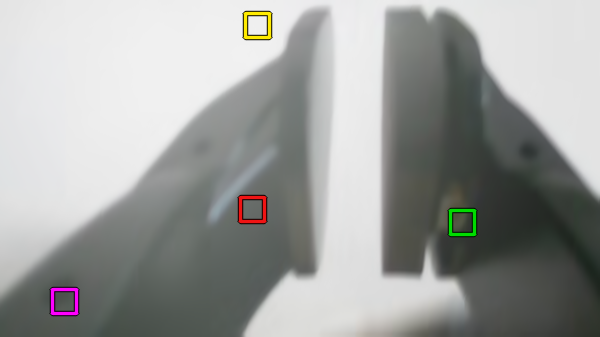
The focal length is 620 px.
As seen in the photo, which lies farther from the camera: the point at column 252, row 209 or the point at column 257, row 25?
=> The point at column 257, row 25
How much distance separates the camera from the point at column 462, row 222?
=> 0.095 m
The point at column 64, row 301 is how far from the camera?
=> 0.065 m
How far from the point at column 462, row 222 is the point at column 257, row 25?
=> 0.131 m
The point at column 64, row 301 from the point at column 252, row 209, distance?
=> 0.029 m
